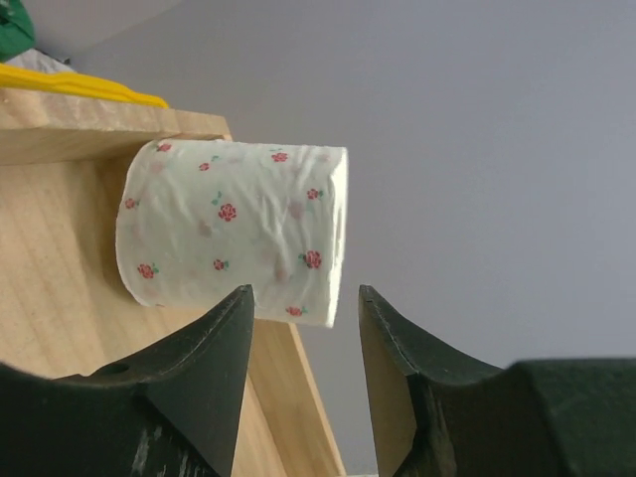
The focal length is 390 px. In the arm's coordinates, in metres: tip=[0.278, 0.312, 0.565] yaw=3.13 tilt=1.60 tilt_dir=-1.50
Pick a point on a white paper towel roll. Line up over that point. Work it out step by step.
White paper towel roll: at (220, 216)
Going straight down, the gripper lands at: (53, 351)
Error right in the picture ≈ -0.006 m (measured in the arm's xy plane; from this camera angle, the point appears right of the landing spot)
Error up in the picture ≈ 0.056 m
Picture right, in the arm's axes = (cos(yaw), sin(yaw)) = (cos(3.13), sin(3.13)) = (-1.000, 0.012)
Picture up, in the arm's axes = (-sin(yaw), cos(yaw)) = (-0.012, -1.000)
Move = error right * picture right + error up * picture up = -0.006 * (-1.000, 0.012) + 0.056 * (-0.012, -1.000) = (0.005, -0.056) m
Target = tip + move = (0.278, 0.312) + (0.005, -0.056) = (0.283, 0.256) m
Length of the move = sqrt(0.005^2 + (-0.056)^2) = 0.056 m
Lined up to begin with (within 0.02 m)? 0.056 >= 0.02, so no
